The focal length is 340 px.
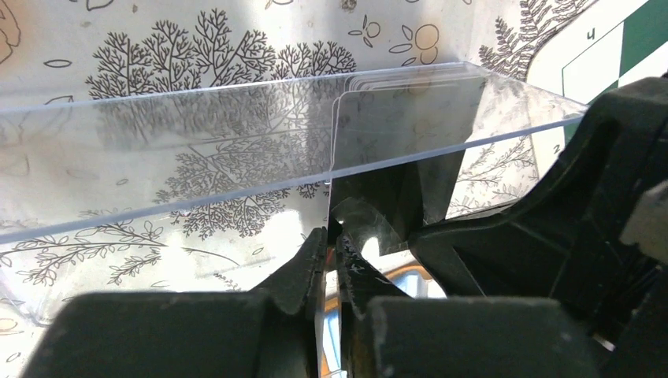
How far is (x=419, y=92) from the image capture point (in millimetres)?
124

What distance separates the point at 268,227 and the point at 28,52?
0.327 feet

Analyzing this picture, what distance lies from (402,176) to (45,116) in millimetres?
123

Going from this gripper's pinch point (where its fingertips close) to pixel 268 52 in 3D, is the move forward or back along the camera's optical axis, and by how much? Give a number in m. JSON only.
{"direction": "back", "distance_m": 0.035}

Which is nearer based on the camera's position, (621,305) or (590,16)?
(621,305)

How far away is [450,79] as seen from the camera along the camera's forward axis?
0.441ft

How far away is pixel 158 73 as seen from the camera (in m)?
0.105

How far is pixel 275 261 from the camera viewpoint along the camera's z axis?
17.1cm

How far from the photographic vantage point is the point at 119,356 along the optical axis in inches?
1.19

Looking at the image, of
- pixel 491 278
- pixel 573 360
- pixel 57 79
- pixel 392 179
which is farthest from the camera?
pixel 392 179

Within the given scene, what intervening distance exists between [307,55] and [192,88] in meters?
0.041

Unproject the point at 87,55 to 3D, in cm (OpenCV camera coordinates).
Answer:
(-7.1, -3.9, 9.6)

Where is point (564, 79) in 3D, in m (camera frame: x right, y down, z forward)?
(0.120, -0.059, 0.175)

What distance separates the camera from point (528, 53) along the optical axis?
15.8cm

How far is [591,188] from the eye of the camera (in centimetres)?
7.6

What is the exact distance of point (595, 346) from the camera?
0.075m

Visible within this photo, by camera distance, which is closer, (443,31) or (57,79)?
(57,79)

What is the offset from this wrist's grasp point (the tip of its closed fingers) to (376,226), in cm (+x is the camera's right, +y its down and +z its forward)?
(2.1, -0.3, 0.6)

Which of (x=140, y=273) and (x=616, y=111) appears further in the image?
(x=140, y=273)

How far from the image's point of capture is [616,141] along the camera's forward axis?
0.063 metres

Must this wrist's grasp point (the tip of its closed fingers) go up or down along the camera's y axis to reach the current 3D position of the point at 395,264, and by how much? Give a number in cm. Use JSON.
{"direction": "down", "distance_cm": 2.6}

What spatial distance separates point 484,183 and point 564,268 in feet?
0.428

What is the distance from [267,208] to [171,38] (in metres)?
0.075

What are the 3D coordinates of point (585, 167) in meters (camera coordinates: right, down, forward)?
(0.054, -0.005, 0.072)

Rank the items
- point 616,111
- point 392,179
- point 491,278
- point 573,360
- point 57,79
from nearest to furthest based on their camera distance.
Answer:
1. point 573,360
2. point 616,111
3. point 57,79
4. point 491,278
5. point 392,179

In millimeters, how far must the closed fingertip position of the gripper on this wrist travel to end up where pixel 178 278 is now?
72

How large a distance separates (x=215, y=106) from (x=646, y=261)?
0.392ft
